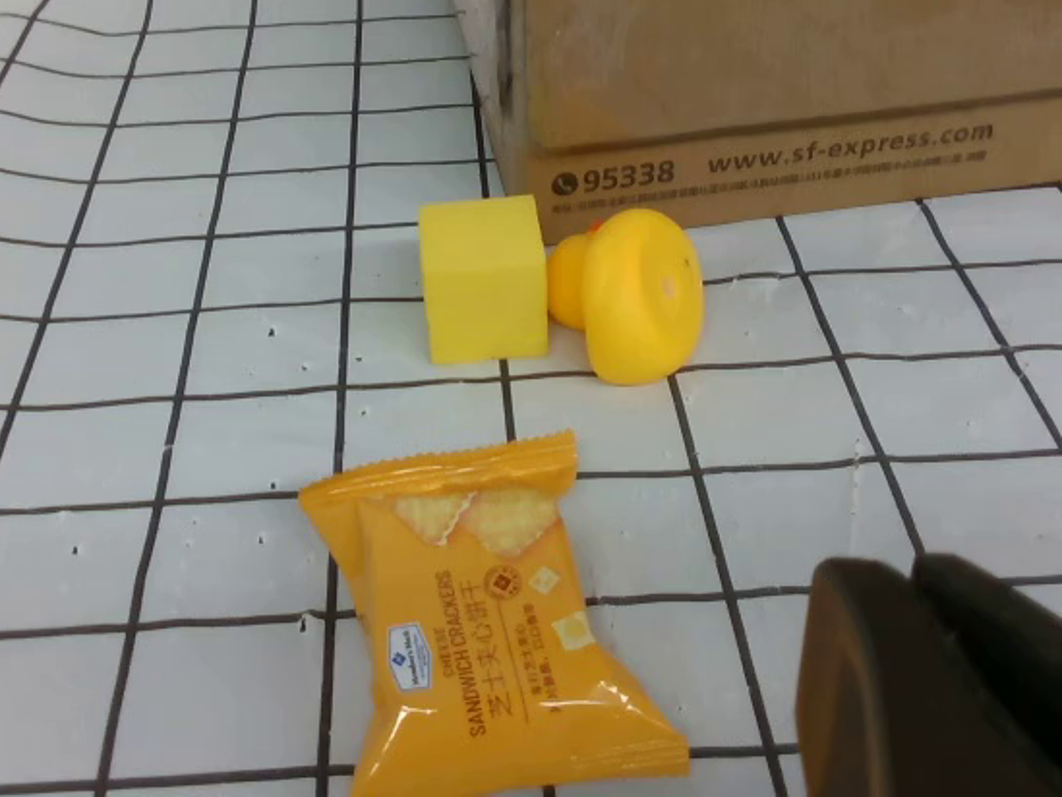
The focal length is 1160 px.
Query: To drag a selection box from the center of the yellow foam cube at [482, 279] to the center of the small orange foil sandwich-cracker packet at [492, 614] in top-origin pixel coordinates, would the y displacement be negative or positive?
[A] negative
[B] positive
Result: B
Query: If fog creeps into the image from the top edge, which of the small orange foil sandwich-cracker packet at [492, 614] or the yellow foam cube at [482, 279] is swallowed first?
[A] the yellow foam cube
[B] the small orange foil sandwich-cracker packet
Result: A
